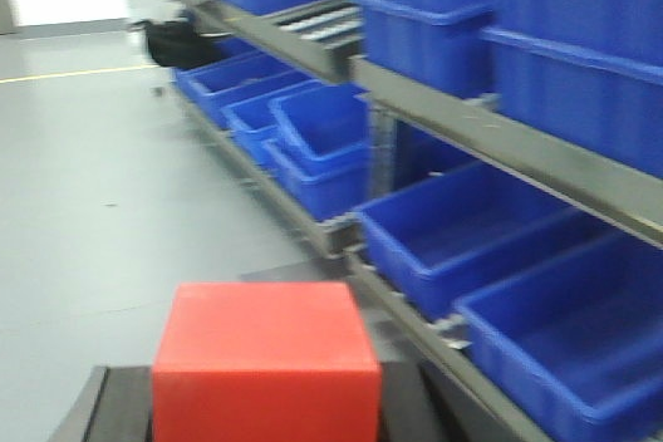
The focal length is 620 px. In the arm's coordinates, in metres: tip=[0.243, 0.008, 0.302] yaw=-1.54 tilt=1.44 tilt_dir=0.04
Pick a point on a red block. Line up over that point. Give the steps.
Red block: at (268, 372)
Going straight down, the gripper lands at: (261, 394)
Offset right in the image ≈ 0.001 m
Offset up in the image ≈ -0.020 m (measured in the arm's xy plane; from this camera angle, the point appears above the landing spot)
Image right, in the arm's axes = (cos(yaw), sin(yaw)) = (cos(-1.54), sin(-1.54)) = (0.031, -1.000)
Image up, in the arm's axes = (-sin(yaw), cos(yaw)) = (1.000, 0.031)
Move = offset right · image right + offset up · image up = 0.001 · (0.031, -1.000) + (-0.020) · (1.000, 0.031) = (-0.020, -0.002) m
Goal = tip + move = (0.243, 0.008) + (-0.020, -0.002) = (0.223, 0.006) m
Length of the move = √((-0.020)² + (-0.002)²) = 0.02010 m
Already lined up (within 0.02 m)? 0.02010 ≥ 0.02, so no
